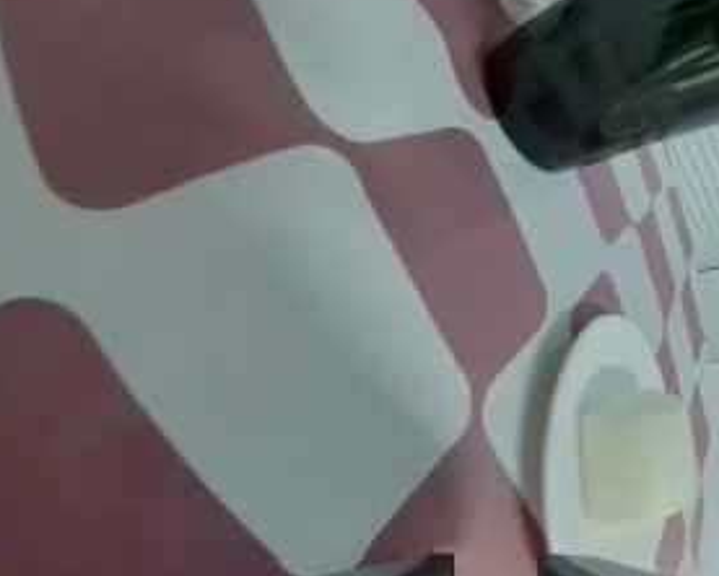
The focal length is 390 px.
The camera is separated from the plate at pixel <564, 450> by 130 millimeters.
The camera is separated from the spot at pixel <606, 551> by 130 millimeters.
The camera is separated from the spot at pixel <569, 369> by 141 millimeters.
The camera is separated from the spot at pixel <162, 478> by 78 millimeters.
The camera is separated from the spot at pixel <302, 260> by 106 millimeters.
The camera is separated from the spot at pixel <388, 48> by 137 millimeters.
